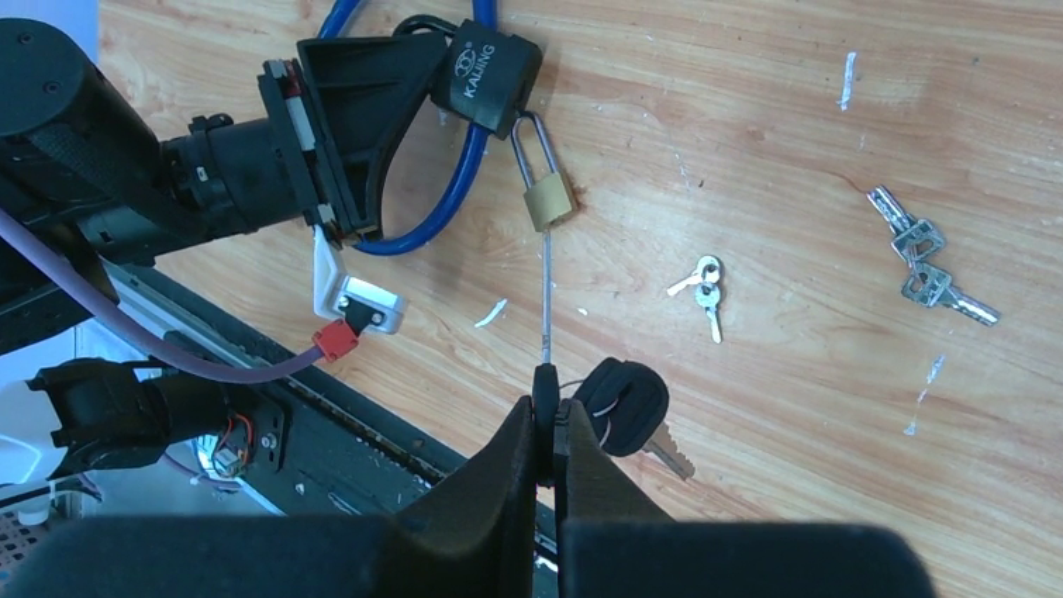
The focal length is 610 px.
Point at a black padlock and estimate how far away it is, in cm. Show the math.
Location: (480, 90)
Endpoints: (469, 120), (504, 35)
Apparent size = sqrt((504 - 469)^2 + (120 - 35)^2) = 92 px
True size: about 5.2 cm
Depth = focal length * true size / apparent size = 610 * 5.2 / 92 = 34.5 cm
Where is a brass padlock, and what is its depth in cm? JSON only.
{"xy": [546, 193], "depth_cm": 36.2}
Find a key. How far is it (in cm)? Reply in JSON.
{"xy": [708, 268], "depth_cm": 33.2}
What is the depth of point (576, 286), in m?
0.376
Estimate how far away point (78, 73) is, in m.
0.240
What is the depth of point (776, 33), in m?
0.298
